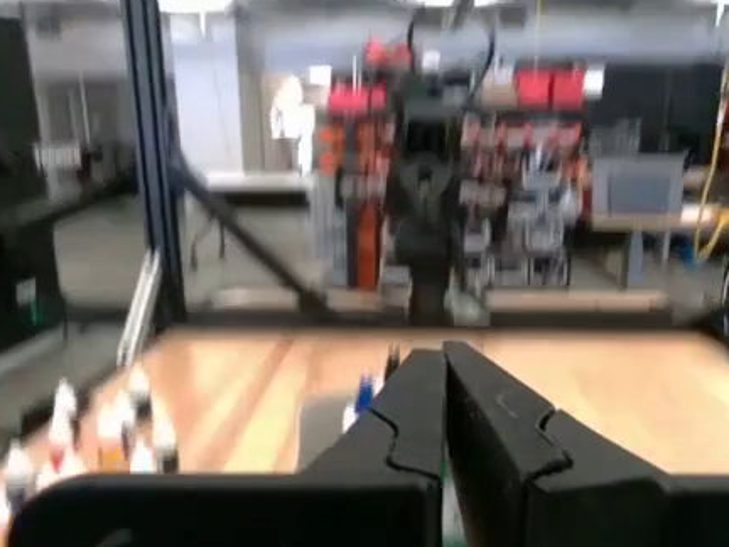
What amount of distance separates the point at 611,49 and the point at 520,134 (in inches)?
114.47

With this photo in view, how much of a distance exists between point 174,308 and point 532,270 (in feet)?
5.806

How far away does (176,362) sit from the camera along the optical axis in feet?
2.187

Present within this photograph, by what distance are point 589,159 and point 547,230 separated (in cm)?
36.3

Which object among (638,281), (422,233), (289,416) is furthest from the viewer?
(638,281)

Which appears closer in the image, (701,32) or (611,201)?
(611,201)

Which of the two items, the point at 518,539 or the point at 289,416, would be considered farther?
the point at 289,416

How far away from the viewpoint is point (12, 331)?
79.7 cm

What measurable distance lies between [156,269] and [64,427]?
31.9 cm

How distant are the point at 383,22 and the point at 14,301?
14.040 ft

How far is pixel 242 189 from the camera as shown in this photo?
14.681 feet

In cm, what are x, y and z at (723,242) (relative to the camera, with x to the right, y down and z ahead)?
(147.6, -12.8, 217.6)

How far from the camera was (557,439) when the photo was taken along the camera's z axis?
0.065 meters

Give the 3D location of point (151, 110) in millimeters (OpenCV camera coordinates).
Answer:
(-267, -205, 698)

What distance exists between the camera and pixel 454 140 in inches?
22.72

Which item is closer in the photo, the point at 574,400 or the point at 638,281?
the point at 574,400

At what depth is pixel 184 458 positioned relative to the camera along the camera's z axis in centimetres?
46.8

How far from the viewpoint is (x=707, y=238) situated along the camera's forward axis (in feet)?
6.893

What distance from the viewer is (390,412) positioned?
74 millimetres

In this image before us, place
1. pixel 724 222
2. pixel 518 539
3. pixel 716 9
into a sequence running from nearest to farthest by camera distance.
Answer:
pixel 518 539 < pixel 724 222 < pixel 716 9

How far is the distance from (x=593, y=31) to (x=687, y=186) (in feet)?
8.681

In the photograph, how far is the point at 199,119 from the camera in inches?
181.53

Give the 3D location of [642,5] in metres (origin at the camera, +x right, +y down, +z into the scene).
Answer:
(2.266, -2.180, 4.313)
